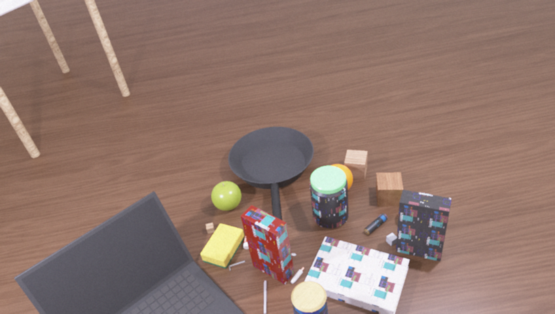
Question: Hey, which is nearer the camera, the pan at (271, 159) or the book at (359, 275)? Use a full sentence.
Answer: Looking at the pan at (271, 159) and the book at (359, 275), what sits nearer the lens is the book.

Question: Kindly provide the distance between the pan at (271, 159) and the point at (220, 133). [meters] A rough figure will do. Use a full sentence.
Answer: The direct distance between the pan at (271, 159) and the point at (220, 133) works out to 0.2 metres.

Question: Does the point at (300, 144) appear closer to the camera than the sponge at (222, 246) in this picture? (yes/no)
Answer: No

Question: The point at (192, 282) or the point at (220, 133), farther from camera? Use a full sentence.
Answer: As for the point at (192, 282) and the point at (220, 133), the farther away is the point at (220, 133).

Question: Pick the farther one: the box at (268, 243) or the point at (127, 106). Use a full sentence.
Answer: In this photo, of the box at (268, 243) and the point at (127, 106), the more distant one is the point at (127, 106).

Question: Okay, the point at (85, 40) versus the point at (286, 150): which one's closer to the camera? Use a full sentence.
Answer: Measured from the camera, the closer of the point at (85, 40) and the point at (286, 150) is the point at (286, 150).

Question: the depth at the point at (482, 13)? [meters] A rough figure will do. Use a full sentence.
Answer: Measured from the camera, the point at (482, 13) is 1.9 metres away.

